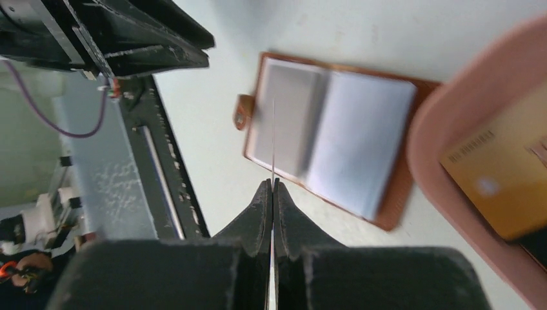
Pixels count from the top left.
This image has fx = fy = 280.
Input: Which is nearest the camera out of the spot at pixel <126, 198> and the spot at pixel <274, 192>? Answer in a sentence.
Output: In the comparison between the spot at pixel <126, 198> and the spot at pixel <274, 192>, the closer to the camera is the spot at pixel <274, 192>.
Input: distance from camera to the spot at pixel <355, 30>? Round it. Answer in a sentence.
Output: The z-distance from the camera to the spot at pixel <355, 30> is 20 cm.
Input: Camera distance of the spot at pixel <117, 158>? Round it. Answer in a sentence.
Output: In camera coordinates, the spot at pixel <117, 158> has a depth of 52 cm.
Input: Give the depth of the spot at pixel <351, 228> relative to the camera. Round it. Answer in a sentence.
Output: The spot at pixel <351, 228> has a depth from the camera of 22 cm.
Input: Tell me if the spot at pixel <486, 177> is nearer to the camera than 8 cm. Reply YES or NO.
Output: NO
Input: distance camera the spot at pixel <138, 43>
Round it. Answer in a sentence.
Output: The picture puts the spot at pixel <138, 43> at a depth of 22 cm.
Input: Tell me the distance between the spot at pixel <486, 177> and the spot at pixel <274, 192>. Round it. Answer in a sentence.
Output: A string stretched from the spot at pixel <486, 177> to the spot at pixel <274, 192> would measure 12 cm.
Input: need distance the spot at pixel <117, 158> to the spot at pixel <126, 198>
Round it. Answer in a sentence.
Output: The actual distance between the spot at pixel <117, 158> and the spot at pixel <126, 198> is close to 8 cm.
